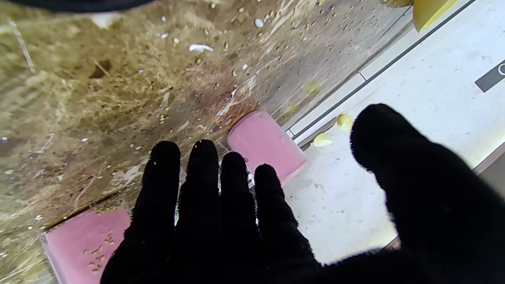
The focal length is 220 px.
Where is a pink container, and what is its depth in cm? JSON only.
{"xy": [258, 139], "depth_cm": 22.4}
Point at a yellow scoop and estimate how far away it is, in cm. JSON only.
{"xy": [434, 11], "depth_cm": 28.7}
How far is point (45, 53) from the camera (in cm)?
6.8
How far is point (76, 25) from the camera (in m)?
0.07
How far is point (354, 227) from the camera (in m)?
0.53
